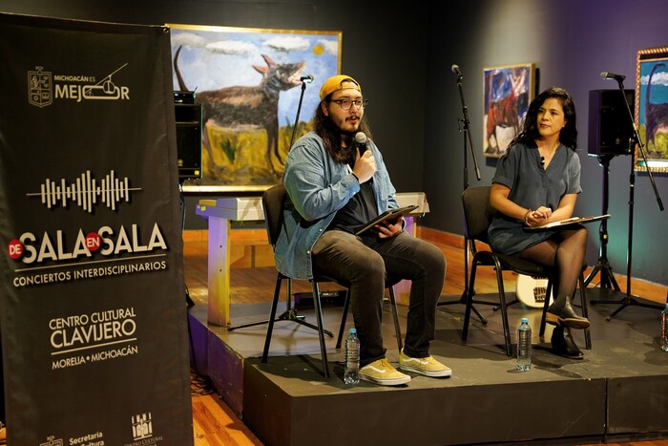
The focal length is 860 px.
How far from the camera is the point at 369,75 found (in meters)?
9.23

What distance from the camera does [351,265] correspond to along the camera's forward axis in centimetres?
342

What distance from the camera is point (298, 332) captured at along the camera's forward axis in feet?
14.5

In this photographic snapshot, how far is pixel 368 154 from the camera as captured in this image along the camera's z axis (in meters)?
3.61

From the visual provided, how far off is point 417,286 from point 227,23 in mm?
5686

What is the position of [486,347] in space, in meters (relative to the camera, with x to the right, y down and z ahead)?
(0.73, 0.59, 4.10)

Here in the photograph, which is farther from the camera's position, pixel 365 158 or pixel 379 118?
pixel 379 118

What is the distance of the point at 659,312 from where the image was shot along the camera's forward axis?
504 centimetres

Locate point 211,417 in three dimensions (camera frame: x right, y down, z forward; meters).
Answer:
(-0.55, 0.87, 3.83)

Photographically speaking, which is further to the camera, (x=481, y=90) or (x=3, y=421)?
(x=481, y=90)

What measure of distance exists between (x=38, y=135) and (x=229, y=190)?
649cm

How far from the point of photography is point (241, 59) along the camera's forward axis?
28.5ft

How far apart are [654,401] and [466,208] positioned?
1297mm

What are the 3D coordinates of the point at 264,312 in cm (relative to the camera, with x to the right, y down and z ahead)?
(-40, 51, 493)

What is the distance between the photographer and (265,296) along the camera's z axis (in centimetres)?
610

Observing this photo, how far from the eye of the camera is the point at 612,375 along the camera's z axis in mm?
3605

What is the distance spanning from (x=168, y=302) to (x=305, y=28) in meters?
6.81

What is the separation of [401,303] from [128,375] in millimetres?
2996

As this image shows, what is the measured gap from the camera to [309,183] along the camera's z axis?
141 inches

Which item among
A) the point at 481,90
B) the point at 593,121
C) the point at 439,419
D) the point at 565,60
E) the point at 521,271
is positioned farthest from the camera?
the point at 481,90

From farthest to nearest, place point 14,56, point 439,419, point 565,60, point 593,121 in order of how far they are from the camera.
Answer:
point 565,60 > point 593,121 > point 439,419 > point 14,56

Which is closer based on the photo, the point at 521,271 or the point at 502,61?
the point at 521,271

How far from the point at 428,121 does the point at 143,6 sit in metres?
3.28
